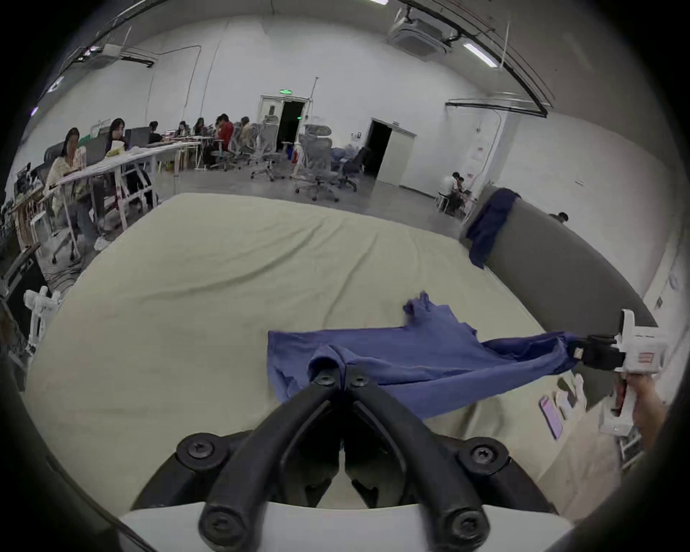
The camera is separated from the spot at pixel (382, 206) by 375cm.
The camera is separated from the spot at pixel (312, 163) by 249cm.
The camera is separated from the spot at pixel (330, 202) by 301cm.
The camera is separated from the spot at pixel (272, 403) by 29cm.
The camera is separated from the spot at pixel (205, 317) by 38cm.
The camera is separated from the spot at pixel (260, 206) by 95cm.
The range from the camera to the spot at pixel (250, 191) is 264cm.
